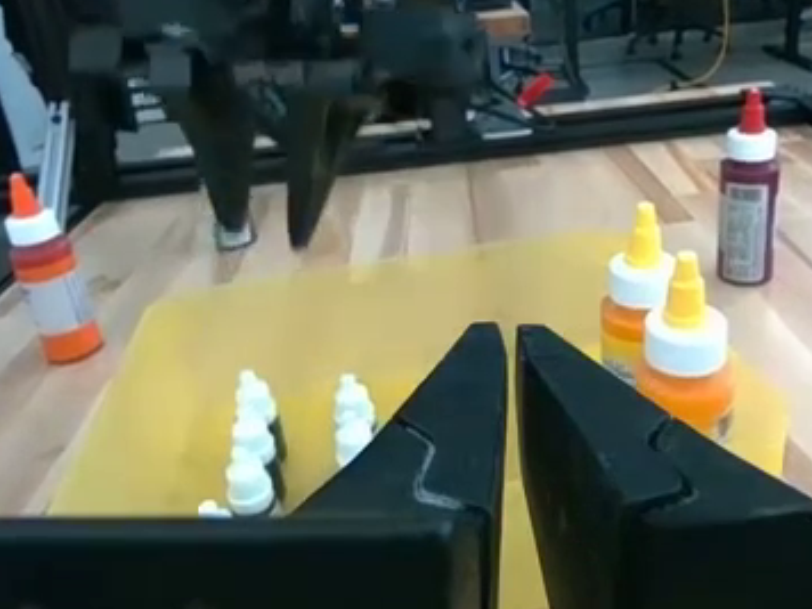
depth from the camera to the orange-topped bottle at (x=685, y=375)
Approximately 245 mm.
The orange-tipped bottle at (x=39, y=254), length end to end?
It comes to about 119 mm.
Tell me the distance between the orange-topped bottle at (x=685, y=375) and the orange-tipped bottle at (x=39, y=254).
379 mm or so.
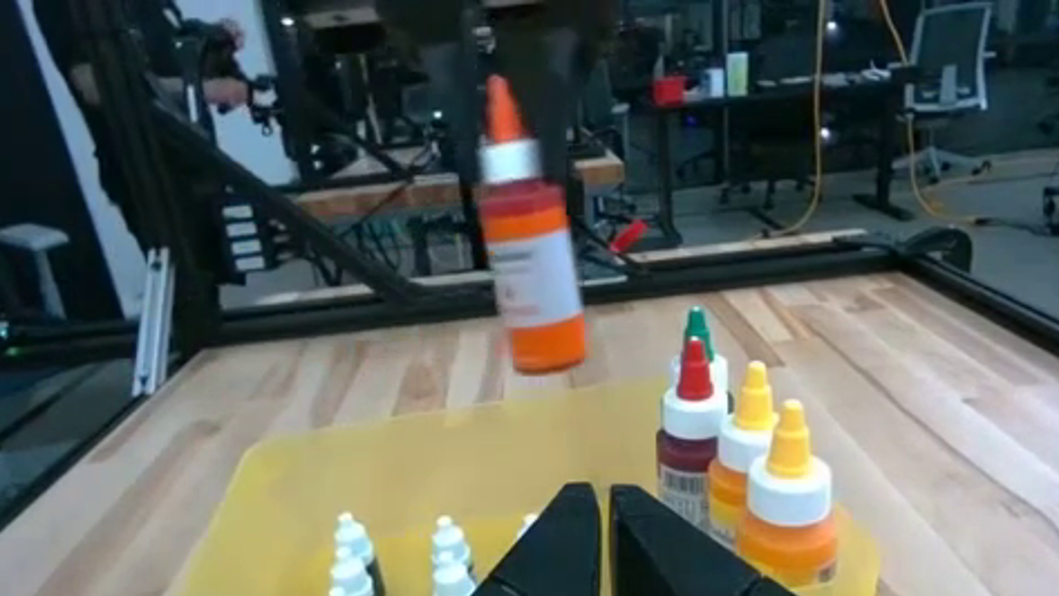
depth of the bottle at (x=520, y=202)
Approximately 287 mm.
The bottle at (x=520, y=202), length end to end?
It comes to about 120 mm.
